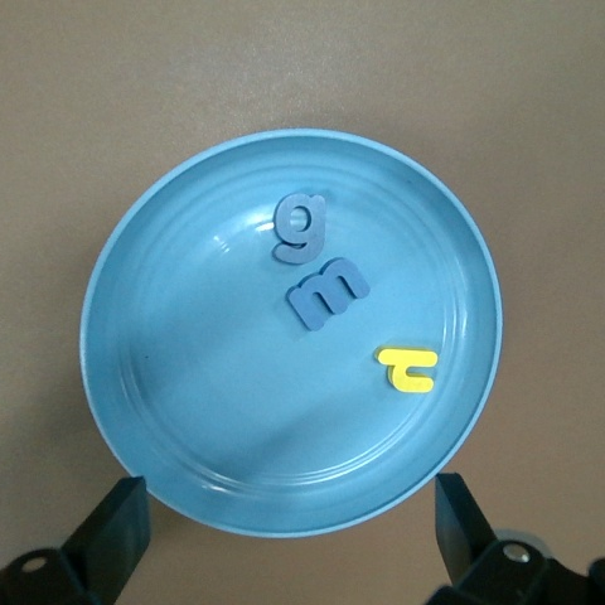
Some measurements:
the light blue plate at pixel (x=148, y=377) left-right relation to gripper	Left.
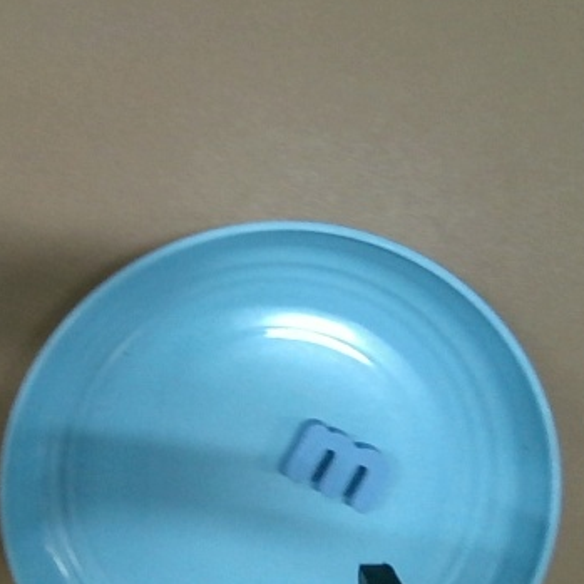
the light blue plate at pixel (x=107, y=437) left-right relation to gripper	Left.
